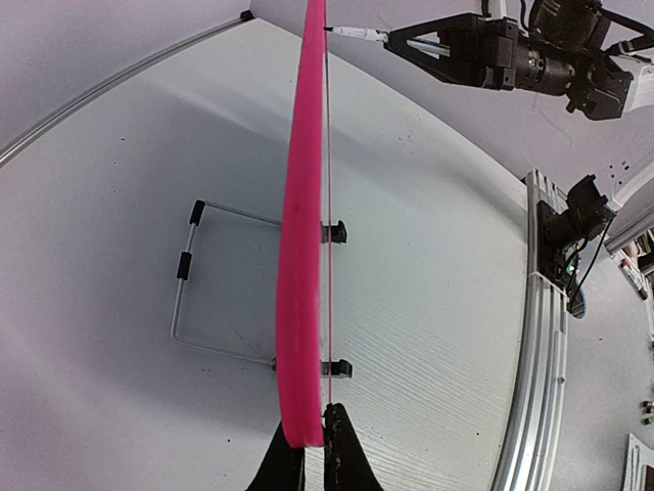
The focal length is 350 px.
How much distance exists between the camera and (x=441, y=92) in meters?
0.66

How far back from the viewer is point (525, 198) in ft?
2.08

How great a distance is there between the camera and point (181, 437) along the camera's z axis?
249 millimetres

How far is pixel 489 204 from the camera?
0.57 metres

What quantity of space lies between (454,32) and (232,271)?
1.020 feet

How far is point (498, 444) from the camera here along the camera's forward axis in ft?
1.10

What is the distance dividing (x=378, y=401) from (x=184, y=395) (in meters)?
0.19

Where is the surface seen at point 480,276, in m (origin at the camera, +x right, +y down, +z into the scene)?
(0.236, 0.054, 0.466)

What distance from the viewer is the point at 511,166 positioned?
670mm

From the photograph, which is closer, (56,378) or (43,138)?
(56,378)

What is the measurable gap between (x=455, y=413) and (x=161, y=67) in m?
0.65

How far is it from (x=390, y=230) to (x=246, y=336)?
234mm

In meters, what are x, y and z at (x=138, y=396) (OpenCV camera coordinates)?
(-0.156, 0.136, 0.254)

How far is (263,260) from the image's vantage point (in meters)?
0.36

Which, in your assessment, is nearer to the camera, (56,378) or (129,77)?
(56,378)

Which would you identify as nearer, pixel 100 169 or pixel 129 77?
pixel 100 169

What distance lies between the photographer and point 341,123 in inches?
21.24

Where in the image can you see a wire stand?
(184,266)
